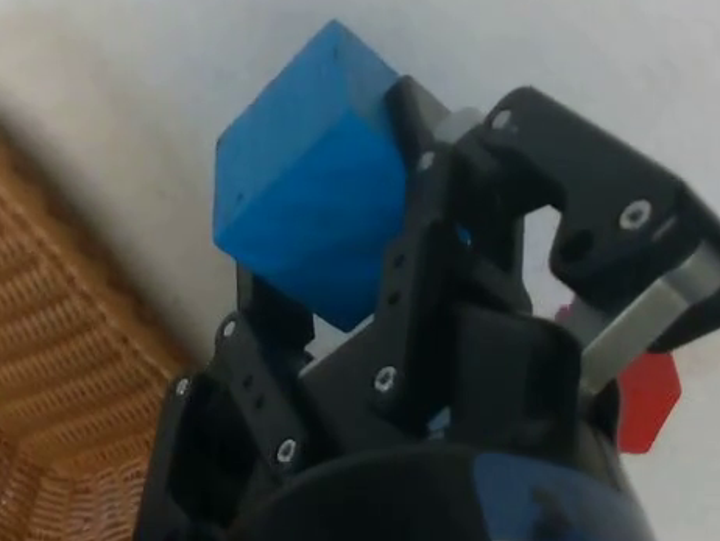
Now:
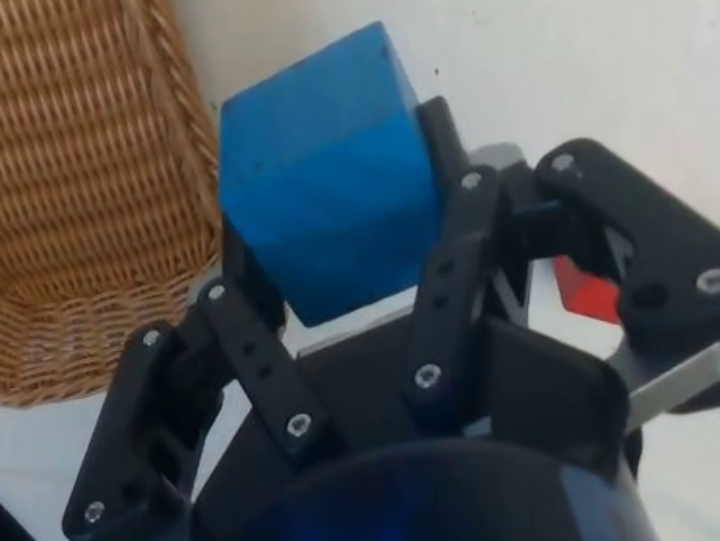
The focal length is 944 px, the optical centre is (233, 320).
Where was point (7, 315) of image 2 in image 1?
[49, 492]
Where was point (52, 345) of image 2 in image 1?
[90, 515]
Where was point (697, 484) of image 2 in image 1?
out of view
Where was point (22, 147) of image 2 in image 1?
[19, 358]
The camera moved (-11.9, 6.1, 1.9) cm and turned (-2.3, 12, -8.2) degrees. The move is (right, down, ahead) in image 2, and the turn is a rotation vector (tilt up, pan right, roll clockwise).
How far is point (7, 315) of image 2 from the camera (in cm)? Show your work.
Same point in image 1: (49, 492)
Lens distortion: small
With the camera's turn undone = (49, 492) rotated by (2.3, -12, 8.2) degrees = (-188, 419)
Disparity in x = -188 - 7 = -195 px
Pixels from centre = -188 - 233 = -421 px
Depth = (focal length * move right - pixels from centre * move ahead) / disparity = (944 * (-11.9) - (-421) * 1.9) / (-195) = (-11233.6 - (-799.9)) / (-195) = -10433.7 / (-195) = 53.5 cm
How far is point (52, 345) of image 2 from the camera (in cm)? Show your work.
Same point in image 1: (90, 515)
Lens distortion: small
With the camera's turn undone = (90, 515) rotated by (2.3, -12, 8.2) degrees = (-145, 448)
Disparity in x = -145 - 52 = -197 px
Pixels from centre = -145 - 233 = -378 px
Depth = (focal length * move right - pixels from centre * move ahead) / disparity = (944 * (-11.9) - (-378) * 1.9) / (-197) = (-11233.6 - (-718.2)) / (-197) = -10515.4 / (-197) = 53.4 cm
